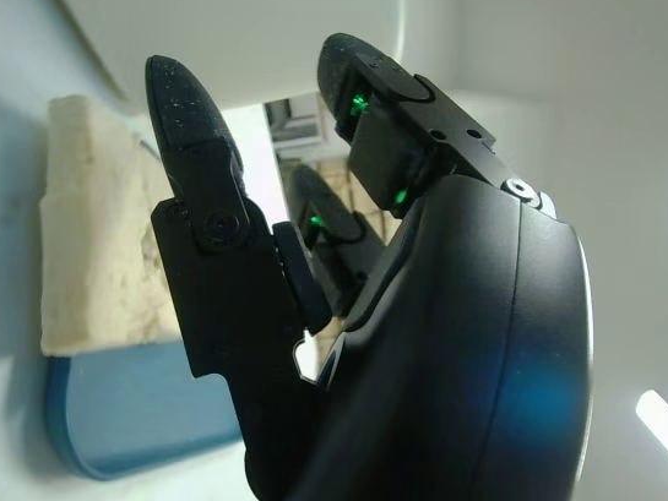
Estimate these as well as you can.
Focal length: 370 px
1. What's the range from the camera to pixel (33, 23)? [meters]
0.158 m
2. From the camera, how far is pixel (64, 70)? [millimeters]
172 mm
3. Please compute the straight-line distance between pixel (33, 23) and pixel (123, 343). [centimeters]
14.7 cm
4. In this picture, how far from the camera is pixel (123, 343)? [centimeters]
13.1 cm
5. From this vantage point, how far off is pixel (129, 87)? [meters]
0.198 m
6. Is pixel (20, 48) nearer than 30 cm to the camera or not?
Yes
